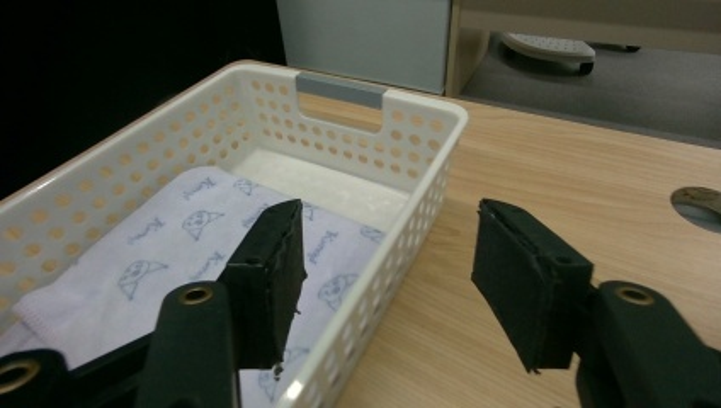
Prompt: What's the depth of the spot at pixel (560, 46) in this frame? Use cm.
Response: 153.7

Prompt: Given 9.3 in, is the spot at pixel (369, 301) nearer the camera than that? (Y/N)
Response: Y

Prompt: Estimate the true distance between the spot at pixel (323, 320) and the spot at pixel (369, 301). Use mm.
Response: 56

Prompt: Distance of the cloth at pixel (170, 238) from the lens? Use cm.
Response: 24.8

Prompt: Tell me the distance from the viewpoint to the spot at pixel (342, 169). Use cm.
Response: 32.6

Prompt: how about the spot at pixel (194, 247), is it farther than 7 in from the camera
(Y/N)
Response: Y

